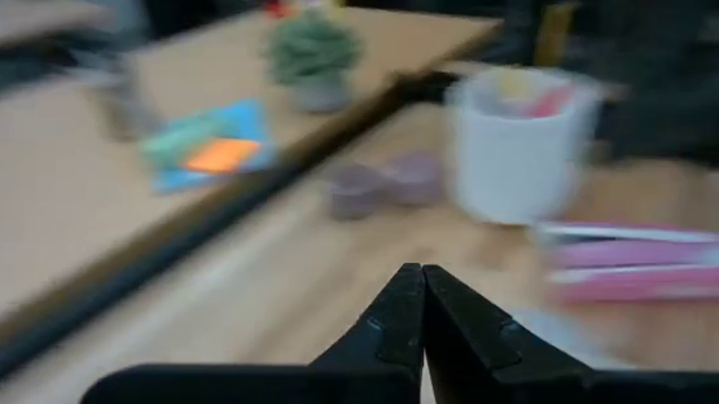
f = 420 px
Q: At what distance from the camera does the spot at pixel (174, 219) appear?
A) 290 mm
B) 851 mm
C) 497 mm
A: C
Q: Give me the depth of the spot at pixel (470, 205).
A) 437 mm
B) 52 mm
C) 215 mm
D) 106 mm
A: A
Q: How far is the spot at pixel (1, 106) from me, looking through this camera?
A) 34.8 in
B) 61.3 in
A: A
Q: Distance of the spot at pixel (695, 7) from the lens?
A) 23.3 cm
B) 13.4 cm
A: B
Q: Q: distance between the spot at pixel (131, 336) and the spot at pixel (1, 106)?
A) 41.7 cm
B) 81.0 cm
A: B
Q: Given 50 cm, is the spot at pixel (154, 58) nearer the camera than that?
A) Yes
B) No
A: B
